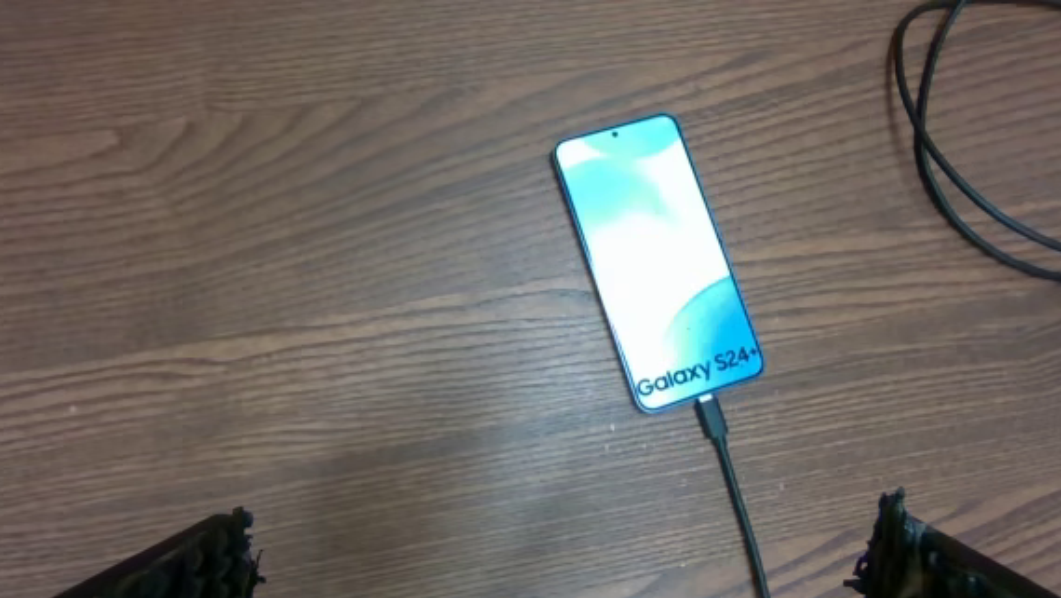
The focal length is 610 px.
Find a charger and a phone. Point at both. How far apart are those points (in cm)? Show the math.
Charger: pixel (734, 494), depth ≈ 32.2 cm
Phone: pixel (659, 261), depth ≈ 33.1 cm
Difference in the image plane ≈ 13.1 cm
Depth difference = 33.1 − 32.2 = 0.9 cm
Straight-line distance = √(difference in the image plane² + depth difference²) = √(13.1² + 0.9²) = 13.1 cm
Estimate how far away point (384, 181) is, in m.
0.331
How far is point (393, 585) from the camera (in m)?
0.302
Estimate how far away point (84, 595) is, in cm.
6.5
